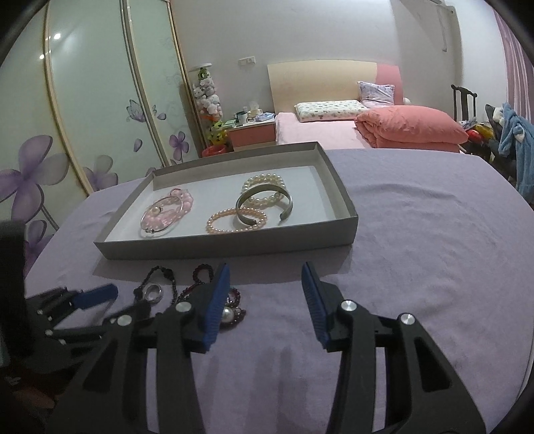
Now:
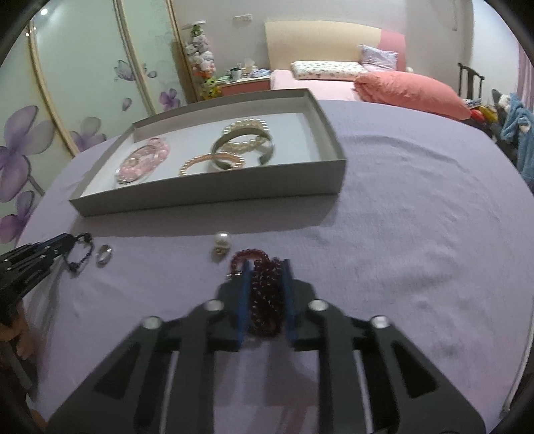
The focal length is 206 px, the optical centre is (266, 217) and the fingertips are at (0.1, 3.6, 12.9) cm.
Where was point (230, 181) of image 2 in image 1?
[258, 239]
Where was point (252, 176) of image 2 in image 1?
[278, 234]
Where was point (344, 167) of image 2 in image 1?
[357, 221]
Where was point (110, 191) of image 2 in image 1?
[138, 241]
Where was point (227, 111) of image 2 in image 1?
[244, 164]
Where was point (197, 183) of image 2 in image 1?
[228, 240]
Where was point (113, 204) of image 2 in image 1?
[141, 251]
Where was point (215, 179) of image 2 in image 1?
[244, 237]
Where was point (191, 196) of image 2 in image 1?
[222, 250]
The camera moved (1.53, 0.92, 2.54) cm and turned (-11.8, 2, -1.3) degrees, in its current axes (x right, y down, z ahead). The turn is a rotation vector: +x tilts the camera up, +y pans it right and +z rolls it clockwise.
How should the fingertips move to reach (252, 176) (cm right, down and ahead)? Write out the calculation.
Match in image 1: (278, 234)
Lens distortion: small
With the camera's turn undone = (278, 234) rotated by (11.8, -2, 1.3) degrees = (271, 192)
Shift in x = 271 - 252 = 19 px
Pixels from centre = 271 - 266 = 5 px
Depth = (focal length * move right - pixels from centre * move ahead) / shift = (206 * 1.53 - 5 * 2.54) / 19 = (315.18 - 12.7) / 19 = 302.48 / 19 = 15.9 cm
Right of the camera = (x - centre x) * depth / focal length = (252 - 266) * 15.9 / 206 = -1.1 cm
Down from the camera = (y - centre y) * depth / focal length = (176 - 217) * 15.9 / 206 = -3.2 cm
Offset = (right, down, depth) - fingertips = (-1.1, -3.2, 15.9) - (0.1, 3.6, 12.9) = (-1.2, -6.8, 3.0) cm
Would the fingertips close on that exact spot? no
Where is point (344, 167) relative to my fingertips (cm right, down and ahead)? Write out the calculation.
Match in image 1: (357, 221)
Lens distortion: too large to triangulate
Depth: about 14.2 cm
Right of the camera: about 5.8 cm
Down from the camera: about -3.8 cm
Offset = (right, down, depth) - fingertips = (5.8, -3.8, 14.2) - (0.1, 3.6, 12.9) = (5.7, -7.4, 1.3) cm
Would the fingertips close on that exact spot? no
